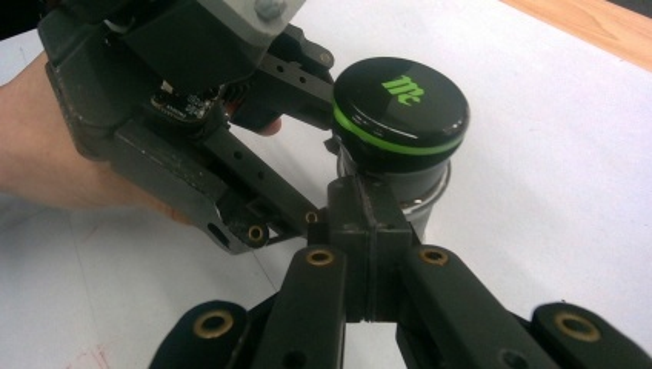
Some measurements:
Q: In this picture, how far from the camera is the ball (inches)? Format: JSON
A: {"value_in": null}
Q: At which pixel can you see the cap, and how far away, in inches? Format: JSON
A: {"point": [400, 108], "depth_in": 3.3}
